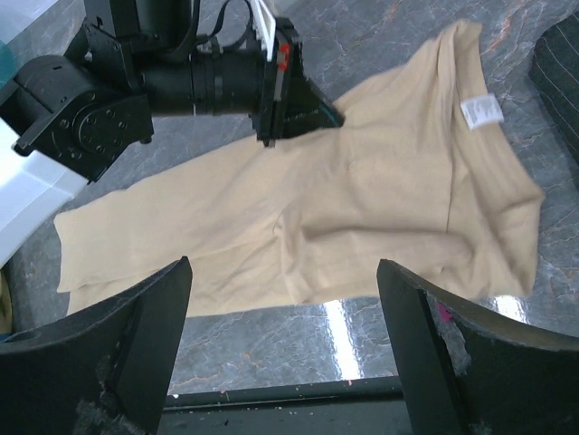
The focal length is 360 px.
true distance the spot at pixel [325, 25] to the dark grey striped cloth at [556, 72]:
9.4 inches
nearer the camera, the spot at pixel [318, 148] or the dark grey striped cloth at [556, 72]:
The dark grey striped cloth at [556, 72]
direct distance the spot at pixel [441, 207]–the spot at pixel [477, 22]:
7.2 inches
